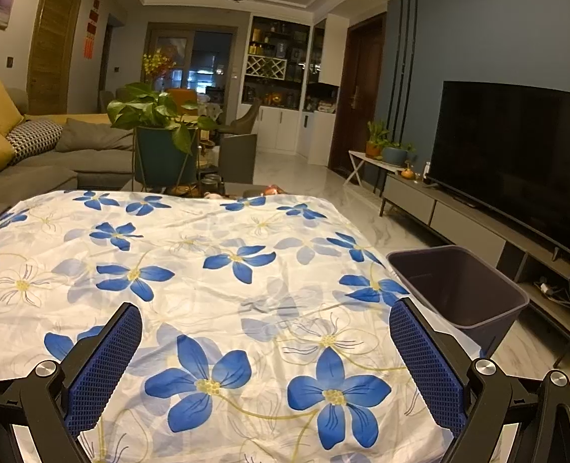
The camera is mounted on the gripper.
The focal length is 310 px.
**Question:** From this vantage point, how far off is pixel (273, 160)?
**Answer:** 4.392 m

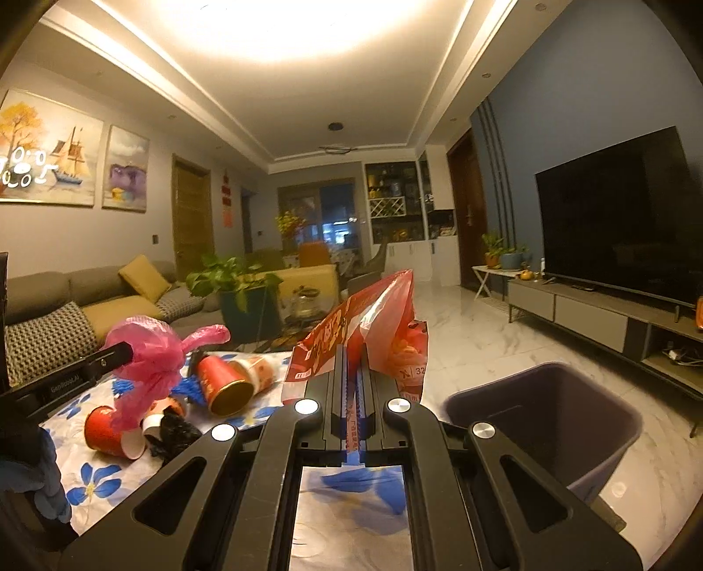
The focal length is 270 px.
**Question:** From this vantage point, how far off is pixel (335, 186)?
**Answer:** 4.964 m

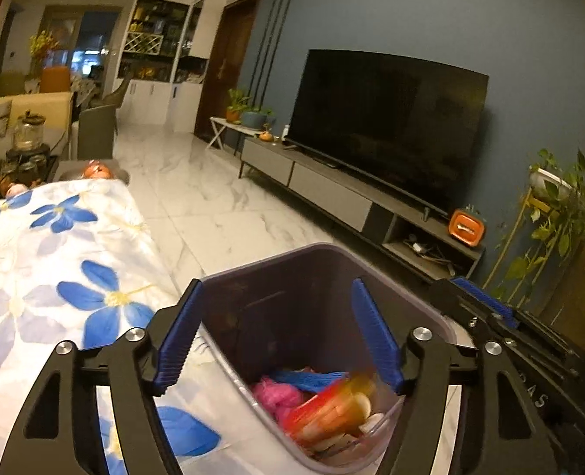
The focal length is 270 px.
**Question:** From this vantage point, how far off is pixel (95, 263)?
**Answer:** 0.181 m

